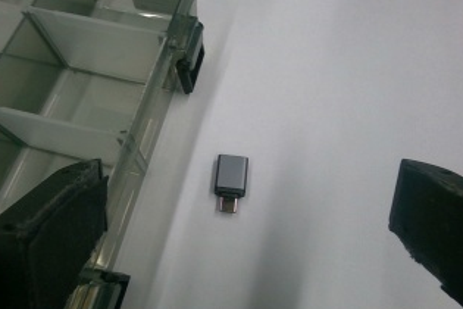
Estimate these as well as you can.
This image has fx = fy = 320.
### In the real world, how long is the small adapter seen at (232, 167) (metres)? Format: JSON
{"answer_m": 0.026}

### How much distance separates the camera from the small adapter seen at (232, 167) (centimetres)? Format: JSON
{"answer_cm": 15.1}

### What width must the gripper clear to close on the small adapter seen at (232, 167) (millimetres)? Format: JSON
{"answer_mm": 14}

